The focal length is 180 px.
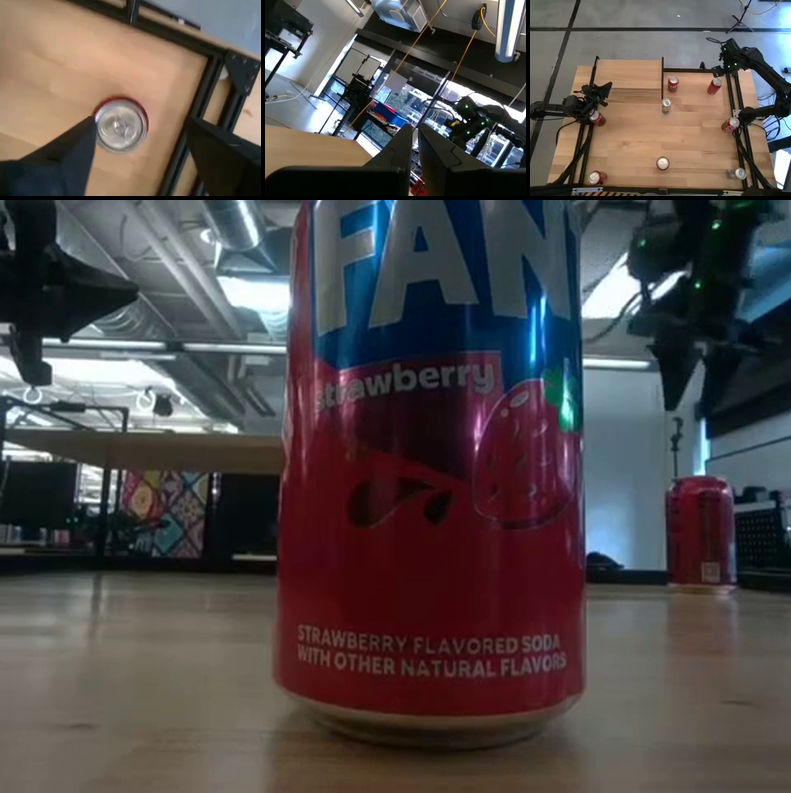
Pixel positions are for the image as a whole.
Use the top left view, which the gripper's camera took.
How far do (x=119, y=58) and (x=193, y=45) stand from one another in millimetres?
123

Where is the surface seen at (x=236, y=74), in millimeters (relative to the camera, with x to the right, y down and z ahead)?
(172, -39, 303)

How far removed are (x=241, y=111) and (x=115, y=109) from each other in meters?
0.229

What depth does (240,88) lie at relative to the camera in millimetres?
304

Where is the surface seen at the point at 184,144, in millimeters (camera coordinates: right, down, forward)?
(89, 76, 308)

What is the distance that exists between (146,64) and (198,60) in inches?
3.51

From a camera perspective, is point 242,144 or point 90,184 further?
point 90,184

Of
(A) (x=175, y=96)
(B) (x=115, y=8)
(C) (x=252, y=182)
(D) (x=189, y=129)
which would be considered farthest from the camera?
(A) (x=175, y=96)

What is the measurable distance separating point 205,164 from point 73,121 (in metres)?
0.253

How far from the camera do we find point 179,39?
0.301 meters

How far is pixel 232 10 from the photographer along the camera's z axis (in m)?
0.331

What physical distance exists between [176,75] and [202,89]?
0.047 metres

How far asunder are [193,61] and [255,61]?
0.094m

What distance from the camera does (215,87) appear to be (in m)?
0.306

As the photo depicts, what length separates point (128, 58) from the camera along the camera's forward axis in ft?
1.008

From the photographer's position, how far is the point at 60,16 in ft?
0.975

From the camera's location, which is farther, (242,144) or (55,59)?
(55,59)

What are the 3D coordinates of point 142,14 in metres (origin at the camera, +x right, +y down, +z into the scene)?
(0.019, -0.131, 0.291)

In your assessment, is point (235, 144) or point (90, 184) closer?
point (235, 144)

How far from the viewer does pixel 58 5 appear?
29.6cm

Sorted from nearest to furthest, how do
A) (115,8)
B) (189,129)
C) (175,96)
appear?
(189,129) → (115,8) → (175,96)

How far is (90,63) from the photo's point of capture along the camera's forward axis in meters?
0.303

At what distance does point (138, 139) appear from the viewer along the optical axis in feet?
0.674
